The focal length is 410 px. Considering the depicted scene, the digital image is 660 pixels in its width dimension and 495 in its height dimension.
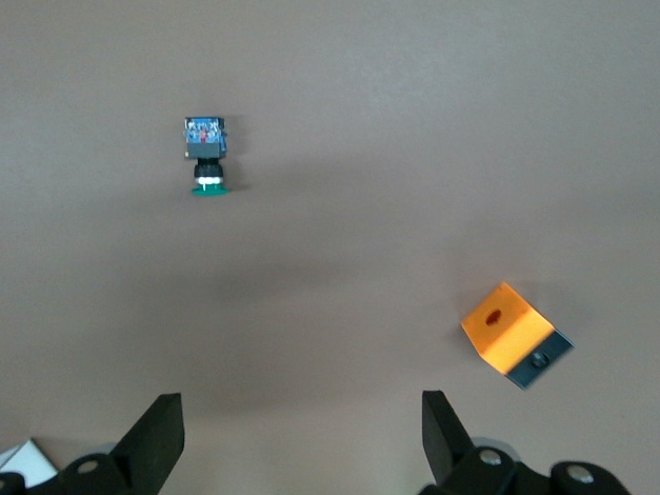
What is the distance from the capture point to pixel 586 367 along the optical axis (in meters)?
0.499

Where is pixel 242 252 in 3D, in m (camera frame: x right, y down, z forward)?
(-0.099, 0.006, 0.464)

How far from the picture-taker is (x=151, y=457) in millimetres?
122

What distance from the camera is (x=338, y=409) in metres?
0.523

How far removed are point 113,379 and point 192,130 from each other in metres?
0.338

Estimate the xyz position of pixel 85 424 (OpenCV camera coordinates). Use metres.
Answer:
(-0.327, 0.238, 0.538)

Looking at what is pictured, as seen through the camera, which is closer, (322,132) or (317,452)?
(322,132)

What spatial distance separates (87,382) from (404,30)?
1.832 feet

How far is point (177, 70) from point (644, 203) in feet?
1.686

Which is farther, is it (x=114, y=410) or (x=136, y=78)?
(x=114, y=410)

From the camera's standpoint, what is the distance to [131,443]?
0.115 metres

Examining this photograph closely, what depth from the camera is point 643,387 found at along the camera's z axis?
1.657 feet

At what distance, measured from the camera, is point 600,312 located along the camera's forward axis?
477 mm

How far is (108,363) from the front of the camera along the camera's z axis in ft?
1.673

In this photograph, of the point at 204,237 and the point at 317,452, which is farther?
the point at 317,452

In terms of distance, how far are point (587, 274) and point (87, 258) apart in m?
0.577

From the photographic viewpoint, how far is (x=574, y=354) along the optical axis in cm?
49.4
